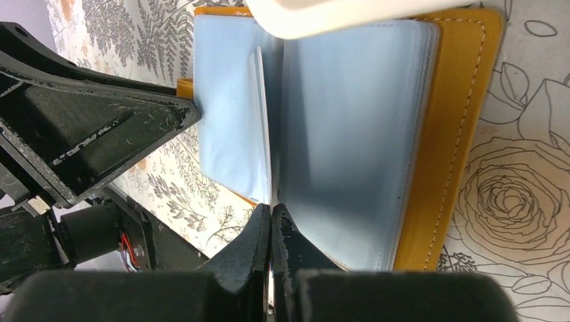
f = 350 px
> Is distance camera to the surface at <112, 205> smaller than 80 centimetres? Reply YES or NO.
YES
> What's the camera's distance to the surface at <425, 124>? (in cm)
11.0 centimetres
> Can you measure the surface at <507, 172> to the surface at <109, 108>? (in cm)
18.2 centimetres
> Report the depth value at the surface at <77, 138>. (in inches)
7.2 inches
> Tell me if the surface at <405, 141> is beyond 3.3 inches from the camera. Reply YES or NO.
YES
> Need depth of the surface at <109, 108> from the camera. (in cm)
18.3 centimetres
